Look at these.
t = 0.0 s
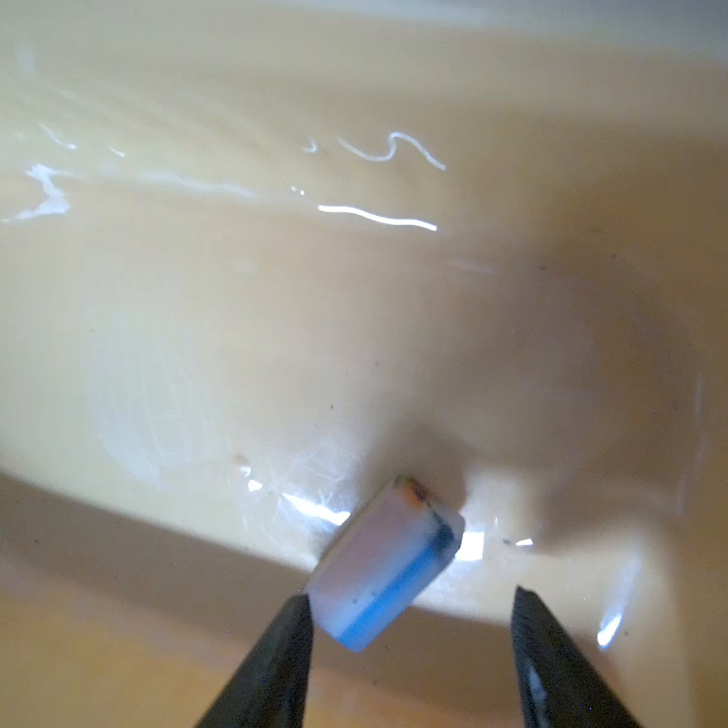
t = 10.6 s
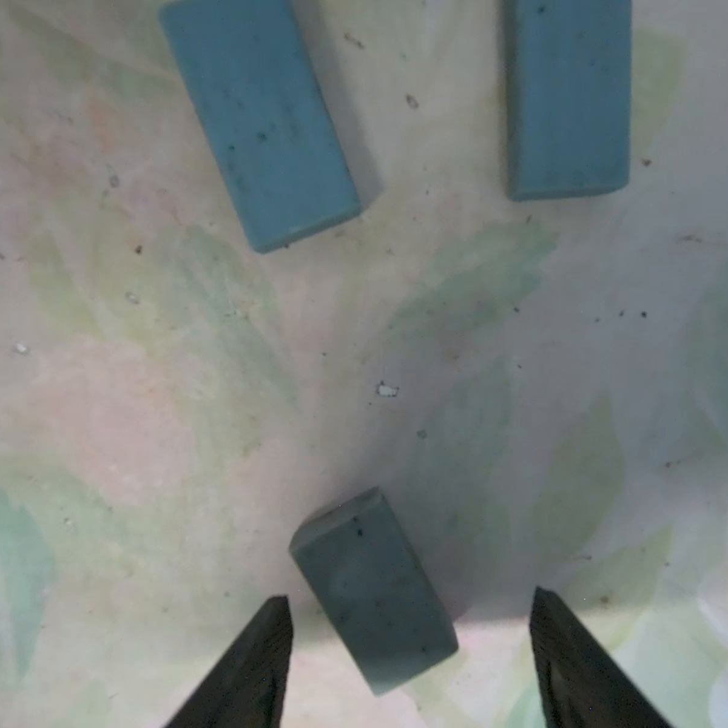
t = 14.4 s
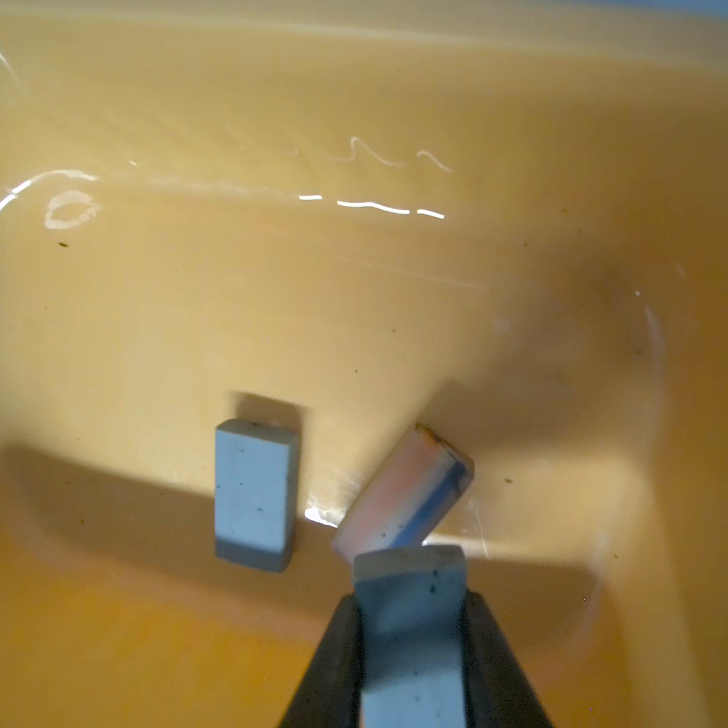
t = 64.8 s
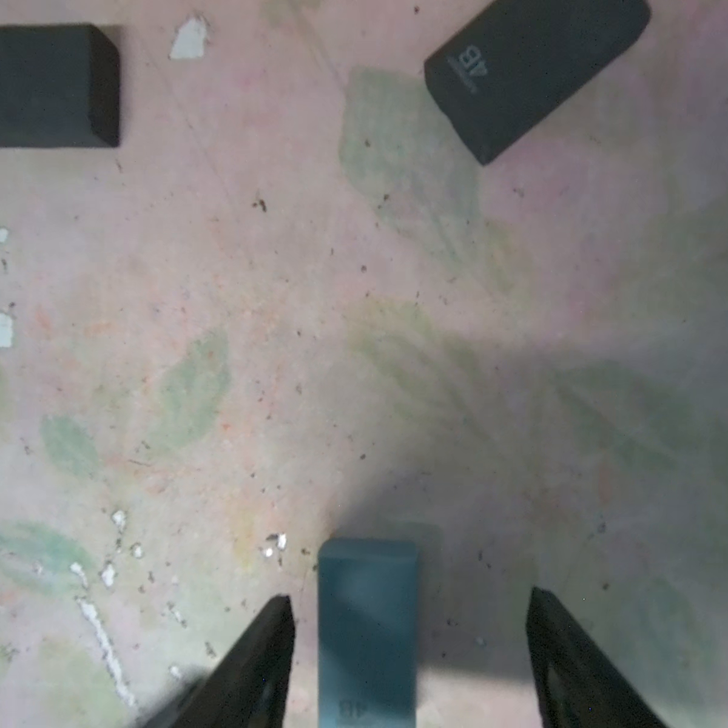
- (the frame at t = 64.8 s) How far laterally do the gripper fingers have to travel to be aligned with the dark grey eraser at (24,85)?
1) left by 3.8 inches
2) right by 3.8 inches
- 1) left by 3.8 inches
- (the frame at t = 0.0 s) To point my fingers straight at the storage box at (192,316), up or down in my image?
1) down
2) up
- 2) up
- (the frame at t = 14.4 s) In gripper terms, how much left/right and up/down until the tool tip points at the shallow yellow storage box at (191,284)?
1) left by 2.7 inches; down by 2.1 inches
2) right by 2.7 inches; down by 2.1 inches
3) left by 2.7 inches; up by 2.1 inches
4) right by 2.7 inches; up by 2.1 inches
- 3) left by 2.7 inches; up by 2.1 inches
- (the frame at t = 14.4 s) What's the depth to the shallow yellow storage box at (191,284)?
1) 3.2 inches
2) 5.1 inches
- 2) 5.1 inches
